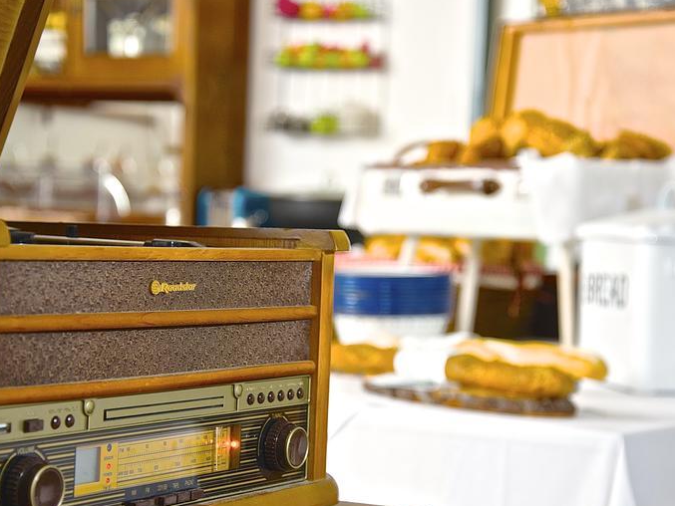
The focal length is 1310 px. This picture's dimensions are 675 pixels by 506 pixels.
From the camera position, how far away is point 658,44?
2.61 m

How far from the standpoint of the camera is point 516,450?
1585 millimetres

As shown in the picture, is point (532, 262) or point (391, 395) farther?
point (532, 262)

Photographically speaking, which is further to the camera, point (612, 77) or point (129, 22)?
point (129, 22)

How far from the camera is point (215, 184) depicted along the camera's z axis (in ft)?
15.6

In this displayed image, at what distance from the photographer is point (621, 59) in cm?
267

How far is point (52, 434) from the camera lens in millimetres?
775

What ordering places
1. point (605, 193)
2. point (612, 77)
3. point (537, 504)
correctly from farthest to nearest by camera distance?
point (612, 77), point (605, 193), point (537, 504)

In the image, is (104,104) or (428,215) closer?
(428,215)

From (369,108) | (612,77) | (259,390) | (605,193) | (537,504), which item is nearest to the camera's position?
(259,390)

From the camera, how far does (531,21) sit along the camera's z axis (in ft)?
9.25

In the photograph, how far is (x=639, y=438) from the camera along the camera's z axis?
157 cm

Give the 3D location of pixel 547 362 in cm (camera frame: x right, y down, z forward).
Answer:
(30, 16, 187)

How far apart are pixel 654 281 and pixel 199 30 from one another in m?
2.99

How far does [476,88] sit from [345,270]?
7.48ft

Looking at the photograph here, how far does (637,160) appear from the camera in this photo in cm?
233

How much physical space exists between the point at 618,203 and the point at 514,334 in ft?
1.57

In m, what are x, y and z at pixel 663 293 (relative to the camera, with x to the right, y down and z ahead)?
(0.48, 0.06, 1.94)

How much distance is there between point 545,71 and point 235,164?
7.23 feet

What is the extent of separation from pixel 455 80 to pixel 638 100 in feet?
6.08

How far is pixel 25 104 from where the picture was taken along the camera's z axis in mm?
5235

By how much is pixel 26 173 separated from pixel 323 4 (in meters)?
1.32

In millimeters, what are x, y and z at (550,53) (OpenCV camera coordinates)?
(454, -425, 2797)
